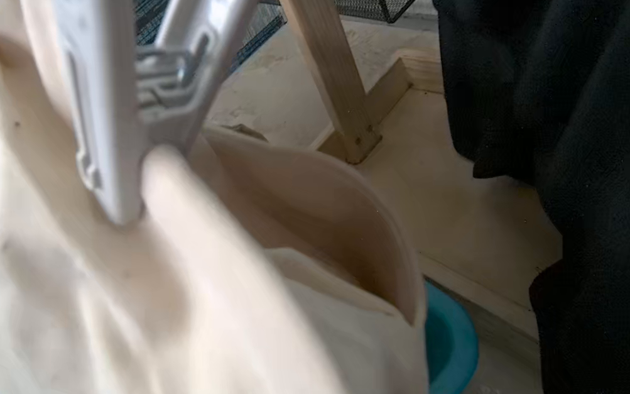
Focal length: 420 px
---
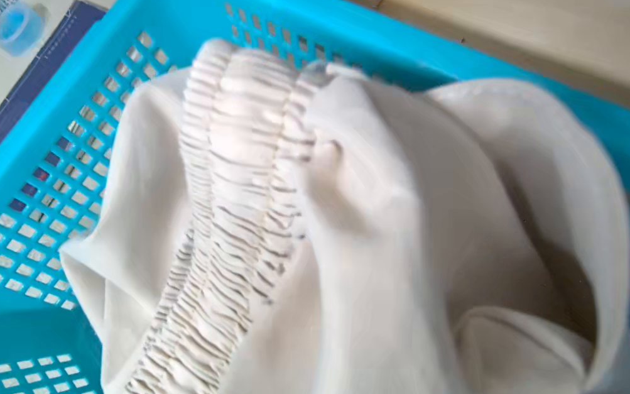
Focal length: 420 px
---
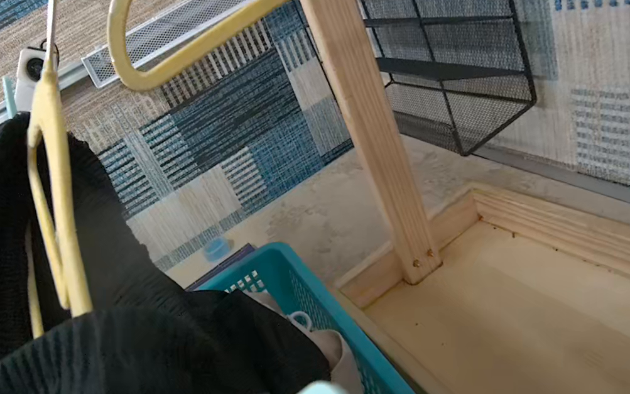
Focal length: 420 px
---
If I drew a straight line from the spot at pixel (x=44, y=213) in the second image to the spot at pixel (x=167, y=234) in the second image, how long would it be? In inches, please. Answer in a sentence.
As the crow flies, the spot at pixel (x=44, y=213) in the second image to the spot at pixel (x=167, y=234) in the second image is 4.0 inches.
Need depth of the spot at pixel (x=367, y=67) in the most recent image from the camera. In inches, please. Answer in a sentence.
From the lens, the spot at pixel (x=367, y=67) in the most recent image is about 17.1 inches away.
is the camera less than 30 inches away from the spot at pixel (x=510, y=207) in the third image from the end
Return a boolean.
true
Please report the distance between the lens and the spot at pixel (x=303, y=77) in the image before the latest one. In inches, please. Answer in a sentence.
From the lens, the spot at pixel (x=303, y=77) in the image before the latest one is about 4.8 inches away.
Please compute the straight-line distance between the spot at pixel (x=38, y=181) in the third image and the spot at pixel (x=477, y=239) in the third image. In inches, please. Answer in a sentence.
The real-world distance between the spot at pixel (x=38, y=181) in the third image and the spot at pixel (x=477, y=239) in the third image is approximately 19.6 inches.
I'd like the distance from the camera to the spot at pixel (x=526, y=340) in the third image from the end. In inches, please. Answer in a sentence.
Seen from the camera, the spot at pixel (x=526, y=340) in the third image from the end lies at a depth of 12.2 inches.
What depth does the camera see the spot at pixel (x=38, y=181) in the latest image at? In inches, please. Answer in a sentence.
Along the camera's viewing axis, the spot at pixel (x=38, y=181) in the latest image is 8.7 inches out.
